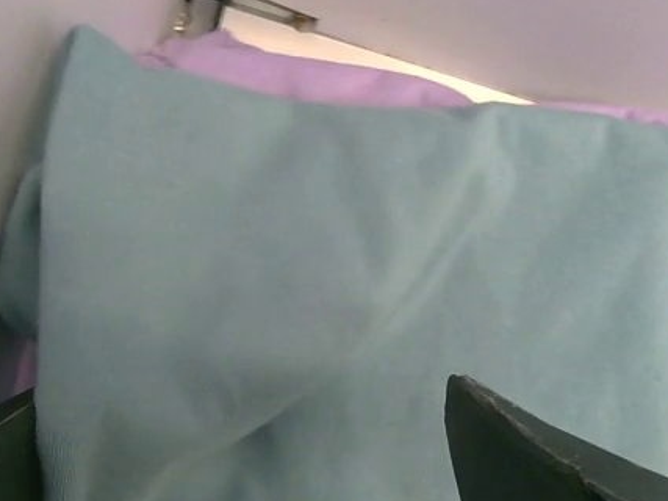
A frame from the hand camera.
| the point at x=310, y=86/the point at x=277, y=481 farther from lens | the point at x=310, y=86 |
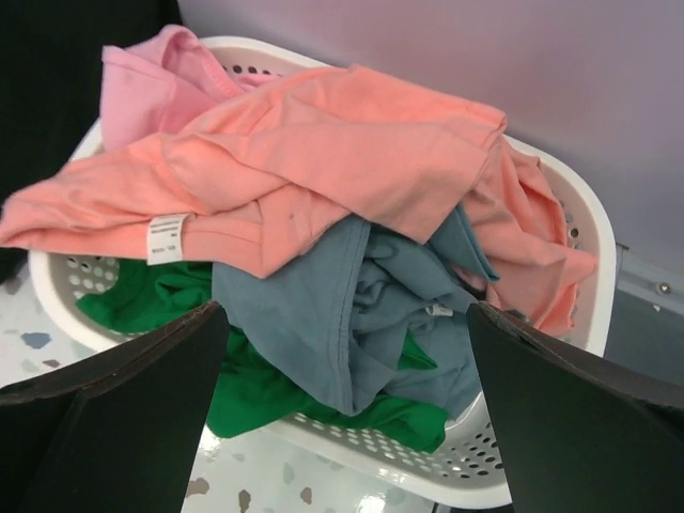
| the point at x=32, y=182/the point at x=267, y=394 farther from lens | the point at x=32, y=182 |
